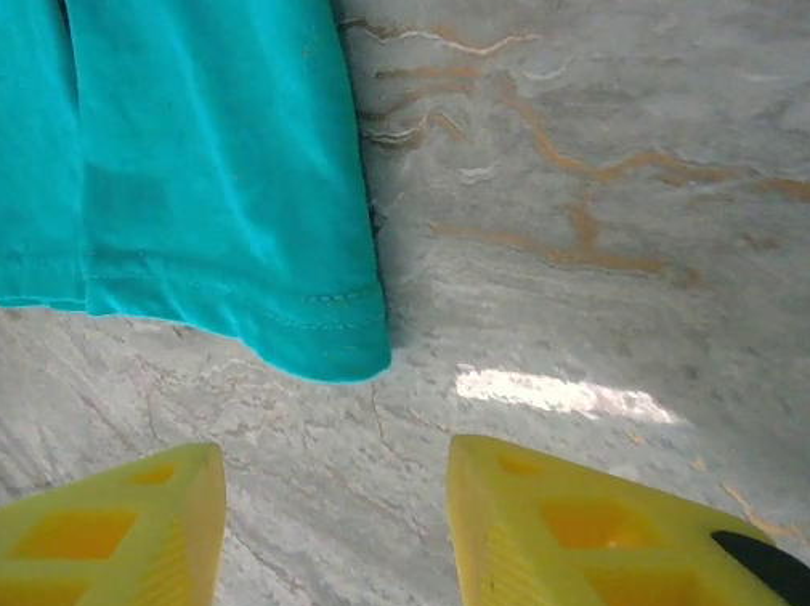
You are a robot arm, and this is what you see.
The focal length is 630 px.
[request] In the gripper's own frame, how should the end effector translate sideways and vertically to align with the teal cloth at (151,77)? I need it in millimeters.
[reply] The gripper should go 47 millimeters left and 38 millimeters up.
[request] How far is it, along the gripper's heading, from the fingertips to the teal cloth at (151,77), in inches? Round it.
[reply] That'd be 4 inches.
